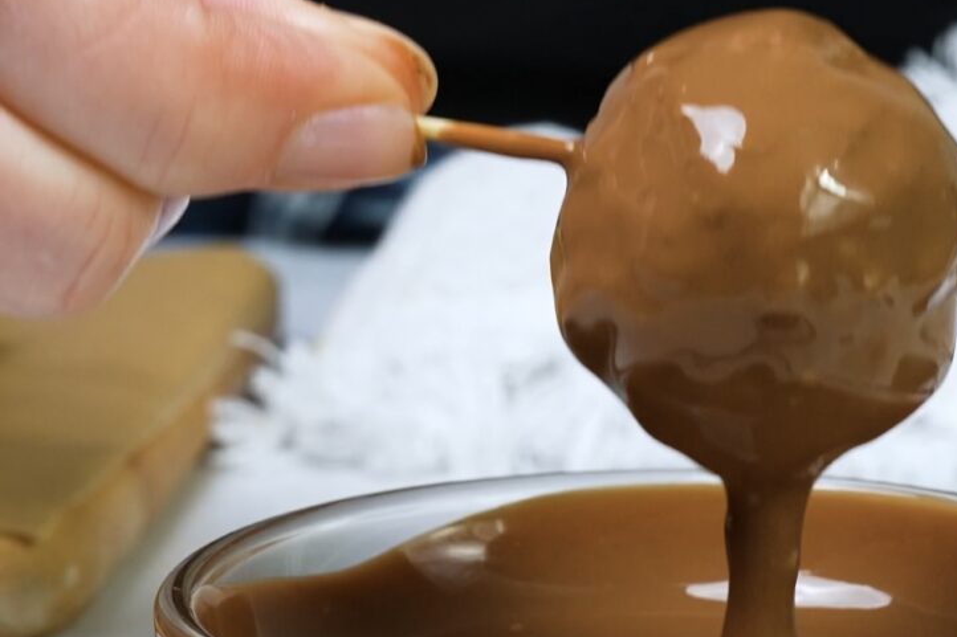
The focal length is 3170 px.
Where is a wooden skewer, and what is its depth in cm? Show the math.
Position in the image: (497, 141)
Edges: (415, 125), (574, 154)
Apparent size = √((574 - 415)² + (154 - 125)²) = 162 px
True size ≈ 1.5 cm
Depth = focal length × true size / apparent size = 3170 × 1.5 / 162 = 29.4 cm
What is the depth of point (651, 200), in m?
0.279
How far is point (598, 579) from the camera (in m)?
0.329
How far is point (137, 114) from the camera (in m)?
0.284
